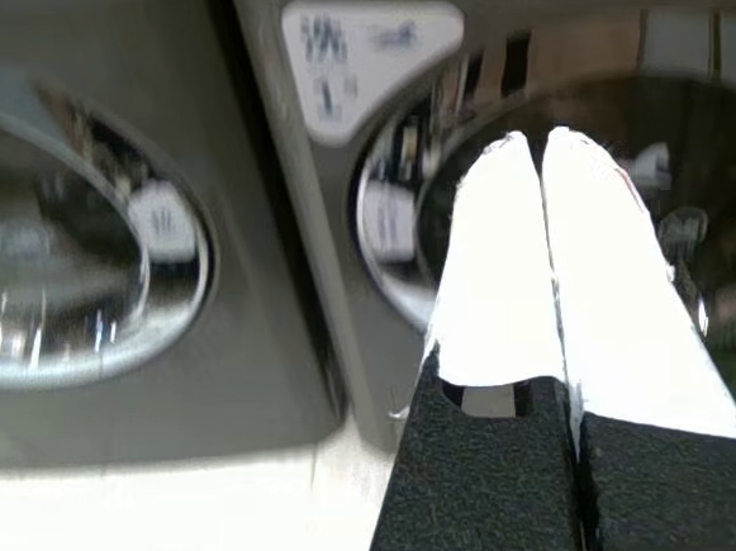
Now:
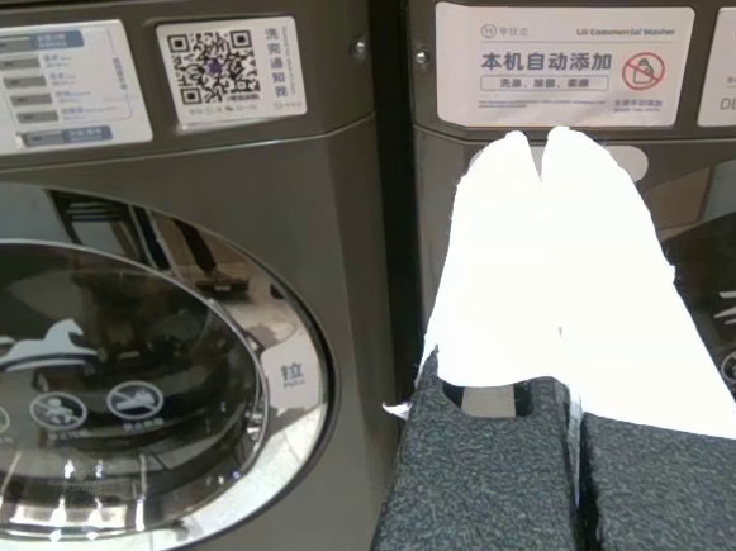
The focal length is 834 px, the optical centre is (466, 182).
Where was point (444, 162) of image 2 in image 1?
[263, 23]
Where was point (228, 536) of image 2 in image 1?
[142, 367]
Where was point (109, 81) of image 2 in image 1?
out of view
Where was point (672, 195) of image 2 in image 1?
[493, 58]
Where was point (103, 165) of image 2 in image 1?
out of view
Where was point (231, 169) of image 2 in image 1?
[49, 21]
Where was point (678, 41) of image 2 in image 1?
out of view
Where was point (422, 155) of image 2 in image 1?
[245, 18]
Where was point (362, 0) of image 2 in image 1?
out of view
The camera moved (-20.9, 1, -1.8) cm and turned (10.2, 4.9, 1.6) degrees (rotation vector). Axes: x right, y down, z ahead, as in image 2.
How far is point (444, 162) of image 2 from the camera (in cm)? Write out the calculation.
Match in image 1: (263, 23)
Lens distortion: small
With the camera's turn undone = (263, 23) rotated by (-10.2, -4.9, -1.6) degrees = (187, 178)
Shift in x = 187 - 444 = -257 px
Pixels from centre = 187 - 466 = -279 px
Depth = (focal length * move right - pixels from centre * move ahead) / shift = (834 * (-20.9) - (-279) * (-1.8)) / (-257) = (-17430.6 - 502.2) / (-257) = -17932.8 / (-257) = 69.8 cm
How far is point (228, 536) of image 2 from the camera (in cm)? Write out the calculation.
Match in image 1: (142, 367)
Lens distortion: small
With the camera's turn undone = (142, 367) rotated by (-10.2, -4.9, -1.6) degrees = (42, 553)
Shift in x = 42 - 228 = -186 px
Pixels from centre = 42 - 466 = -424 px
Depth = (focal length * move right - pixels from centre * move ahead) / shift = (834 * (-20.9) - (-424) * (-1.8)) / (-186) = (-17430.6 - 763.2) / (-186) = -18193.8 / (-186) = 97.8 cm
